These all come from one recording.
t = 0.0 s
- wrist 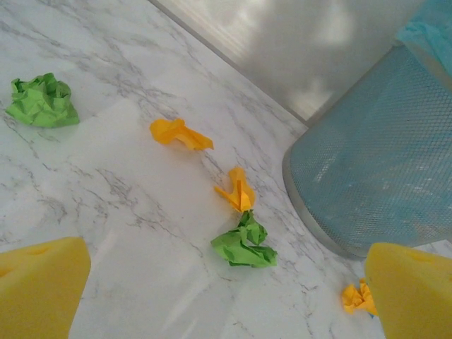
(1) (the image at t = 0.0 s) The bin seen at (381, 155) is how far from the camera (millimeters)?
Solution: 288 millimeters.
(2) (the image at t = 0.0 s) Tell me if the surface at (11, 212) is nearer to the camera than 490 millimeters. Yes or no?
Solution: Yes.
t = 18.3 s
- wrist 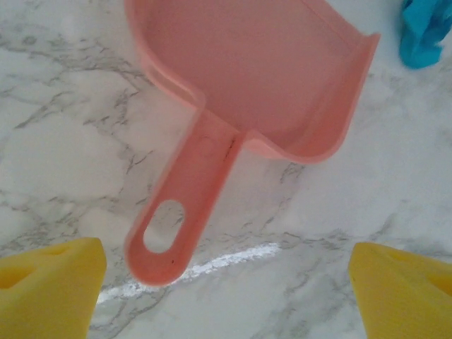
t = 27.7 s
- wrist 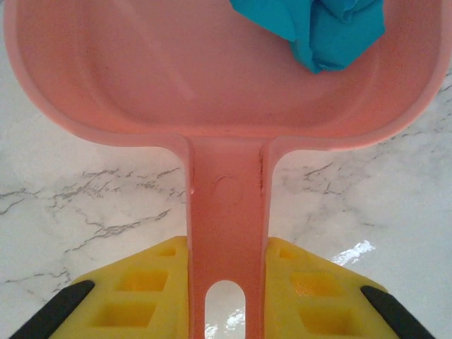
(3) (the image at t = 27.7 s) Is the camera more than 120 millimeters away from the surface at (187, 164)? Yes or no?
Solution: No.
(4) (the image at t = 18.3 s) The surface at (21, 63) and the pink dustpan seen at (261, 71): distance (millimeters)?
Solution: 127 millimeters.
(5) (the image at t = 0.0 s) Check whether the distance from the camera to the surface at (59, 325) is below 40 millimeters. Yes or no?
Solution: No.
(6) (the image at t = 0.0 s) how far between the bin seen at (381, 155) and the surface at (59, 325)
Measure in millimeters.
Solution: 303 millimeters.
